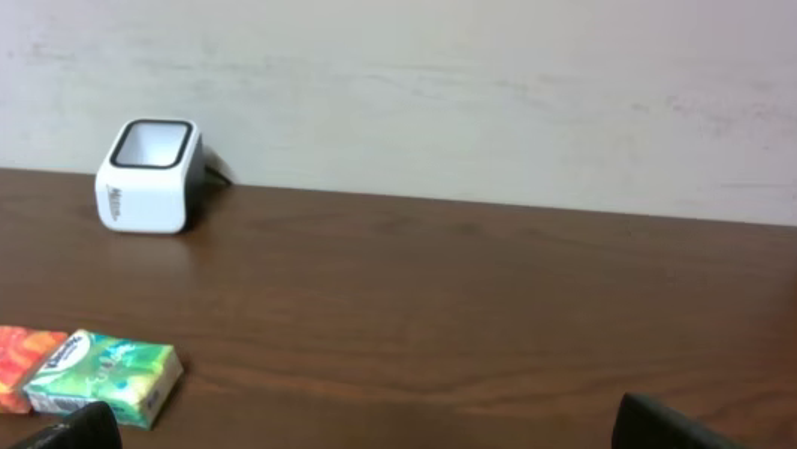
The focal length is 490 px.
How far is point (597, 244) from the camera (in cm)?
51.6
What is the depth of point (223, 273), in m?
0.439
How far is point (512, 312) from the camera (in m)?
0.407
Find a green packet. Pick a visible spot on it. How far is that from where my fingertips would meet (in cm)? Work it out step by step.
Where the fingertips would meet: pixel (356, 445), depth ≈ 9.5 cm
Green packet: pixel (117, 371), depth ≈ 28.6 cm
Forward = object depth - fingertip depth = 28.6 - 9.5 = 19.1 cm
Right of the fingertips ≈ -14.2 cm
Down from the fingertips ≈ 2.7 cm
Straight-line distance = √(forward² + right² + down²) = √(19.1² + (-14.2)² + 2.7²) = 24.0 cm
